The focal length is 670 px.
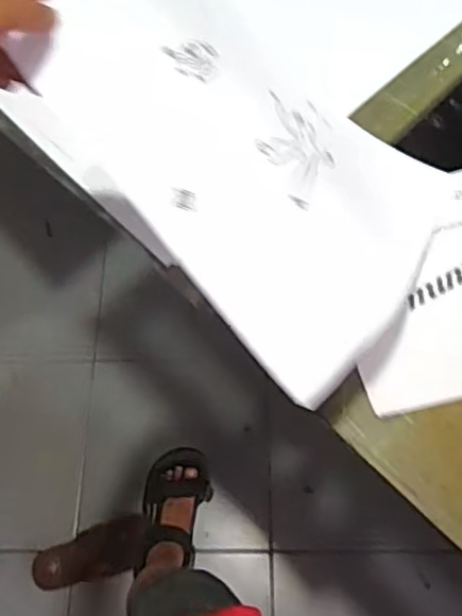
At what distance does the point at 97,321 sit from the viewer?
159.9 centimetres

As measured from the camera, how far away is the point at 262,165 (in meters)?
0.478

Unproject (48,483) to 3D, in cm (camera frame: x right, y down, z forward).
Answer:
(-39.0, 36.6, 147.3)

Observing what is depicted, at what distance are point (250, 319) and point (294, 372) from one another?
48 millimetres

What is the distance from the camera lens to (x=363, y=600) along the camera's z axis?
4.463 feet

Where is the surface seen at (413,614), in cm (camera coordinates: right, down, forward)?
(34.3, 56.8, 133.5)

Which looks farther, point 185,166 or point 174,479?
point 174,479

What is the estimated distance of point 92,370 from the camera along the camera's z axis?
1.558 meters

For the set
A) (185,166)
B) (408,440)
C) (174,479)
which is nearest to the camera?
(185,166)

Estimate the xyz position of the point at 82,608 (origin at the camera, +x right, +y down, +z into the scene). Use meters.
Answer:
(-0.292, 0.579, 1.383)

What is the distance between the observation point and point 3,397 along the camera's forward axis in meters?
1.558

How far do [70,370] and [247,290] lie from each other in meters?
1.185

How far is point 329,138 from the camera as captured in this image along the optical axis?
1.929 ft

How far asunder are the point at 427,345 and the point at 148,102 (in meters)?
0.317

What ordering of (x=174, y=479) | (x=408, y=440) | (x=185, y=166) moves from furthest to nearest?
1. (x=174, y=479)
2. (x=408, y=440)
3. (x=185, y=166)

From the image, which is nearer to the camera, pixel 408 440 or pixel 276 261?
pixel 276 261

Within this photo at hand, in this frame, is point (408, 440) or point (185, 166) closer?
point (185, 166)

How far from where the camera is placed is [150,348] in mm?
1561

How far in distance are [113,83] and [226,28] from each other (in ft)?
0.520

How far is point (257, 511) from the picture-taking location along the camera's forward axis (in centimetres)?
144.2

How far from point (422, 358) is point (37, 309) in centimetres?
121.2

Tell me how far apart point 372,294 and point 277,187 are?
103 mm

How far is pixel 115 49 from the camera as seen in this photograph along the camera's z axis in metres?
0.447
